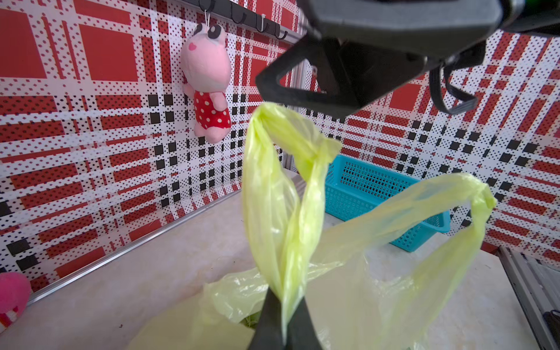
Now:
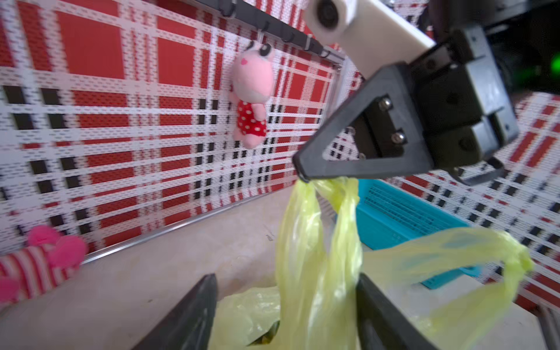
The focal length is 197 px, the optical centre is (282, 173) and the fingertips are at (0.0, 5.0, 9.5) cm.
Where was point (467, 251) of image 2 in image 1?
[435, 199]
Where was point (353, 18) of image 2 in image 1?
out of view
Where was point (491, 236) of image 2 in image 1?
[455, 180]
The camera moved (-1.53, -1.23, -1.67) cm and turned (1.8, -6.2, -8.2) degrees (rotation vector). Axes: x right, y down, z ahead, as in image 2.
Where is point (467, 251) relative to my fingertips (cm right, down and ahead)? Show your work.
Same point in image 1: (435, 199)
Lens distortion: small, but non-square pixels can throw off triangulation
Estimated depth ≈ 13.0 cm
Right of the camera ≈ 12.2 cm
Down from the camera ≈ 4.9 cm
From the fingertips = (right, down, depth) - fingertips = (12.2, 4.9, 13.0) - (0.0, 5.0, 9.5) = (12.2, -0.1, 3.5) cm
Would closing now pinch that exact spot? no
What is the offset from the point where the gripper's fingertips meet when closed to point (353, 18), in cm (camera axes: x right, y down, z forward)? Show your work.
Same point in image 1: out of view, so can't triangulate
Estimated depth ≈ 14.1 cm
Right of the camera ≈ 5.1 cm
Down from the camera ≈ -10.4 cm
From the fingertips = (right, down, depth) - fingertips = (5.1, -10.4, 14.1) - (0.0, 5.0, 9.5) = (5.1, -15.4, 4.6) cm
Would closing now pinch that exact spot? no
